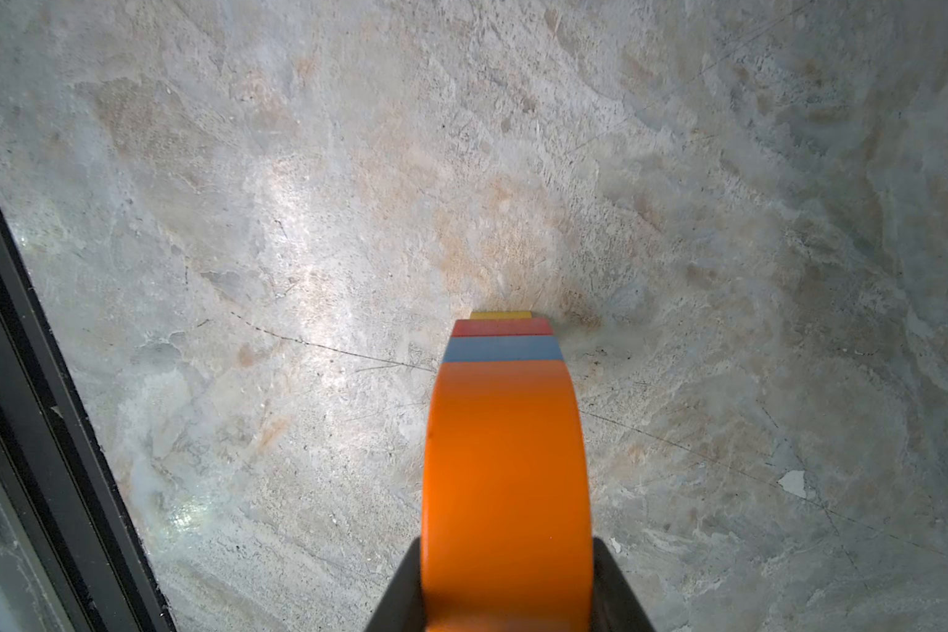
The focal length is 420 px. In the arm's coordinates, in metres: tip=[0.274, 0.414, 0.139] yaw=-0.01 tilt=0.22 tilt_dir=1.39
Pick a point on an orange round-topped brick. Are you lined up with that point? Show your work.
Orange round-topped brick: pixel (506, 488)
Spot straight below the gripper: (502, 564)
Offset right in the image ≈ 0.000 m
Offset up in the image ≈ 0.026 m
Image right, in the arm's axes = (cos(yaw), sin(yaw)) = (cos(-0.01), sin(-0.01)) = (1.000, -0.010)
Image up, in the arm's axes = (-sin(yaw), cos(yaw)) = (0.010, 1.000)
Move = offset right × image right + offset up × image up = 0.000 × (1.000, -0.010) + 0.026 × (0.010, 1.000) = (0.000, 0.026) m
Target = tip + move = (0.274, 0.414) + (0.000, 0.026) = (0.274, 0.440) m
Distance to move = √(0.000² + 0.026²) = 0.026 m
Lined up (within 0.02 m)? 0.026 ≥ 0.02, so no
